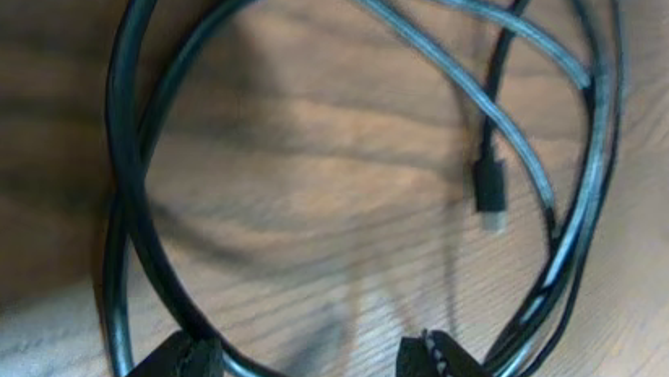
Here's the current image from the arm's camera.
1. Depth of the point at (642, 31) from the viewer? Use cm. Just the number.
33.5
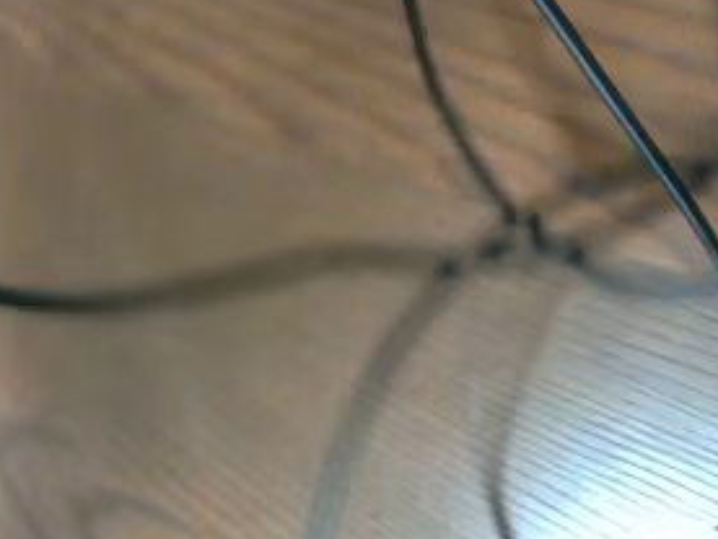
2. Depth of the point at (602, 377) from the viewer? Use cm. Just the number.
26.0
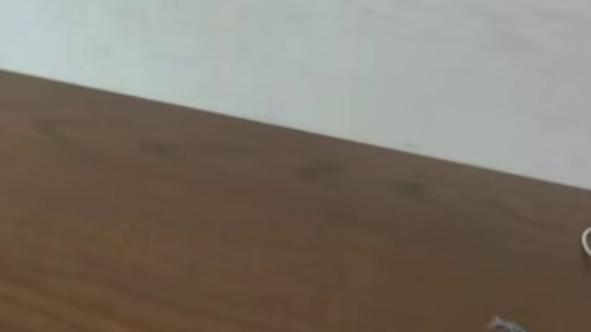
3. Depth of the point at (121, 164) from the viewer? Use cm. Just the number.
49.8
